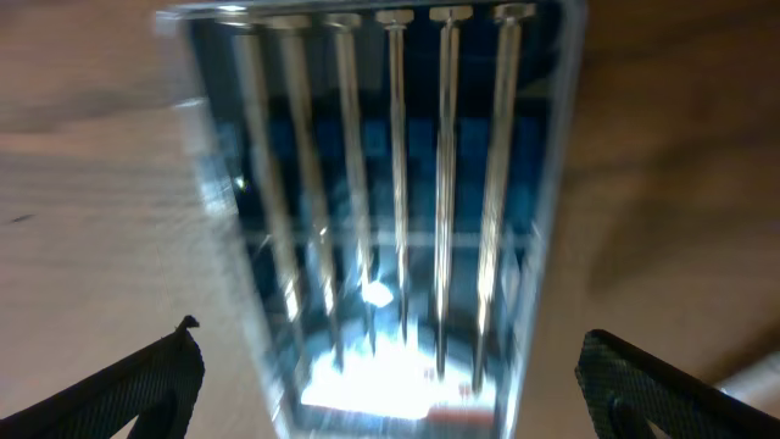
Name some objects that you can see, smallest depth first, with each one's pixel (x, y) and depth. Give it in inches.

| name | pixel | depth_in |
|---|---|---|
| metal drill bit | [450, 17] | 2.9 |
| metal drill bit | [395, 21] | 2.9 |
| metal drill bit | [343, 24] | 3.0 |
| metal drill bit | [289, 28] | 3.0 |
| metal drill bit | [245, 44] | 3.1 |
| metal drill bit | [496, 179] | 3.5 |
| clear plastic case | [378, 181] | 3.6 |

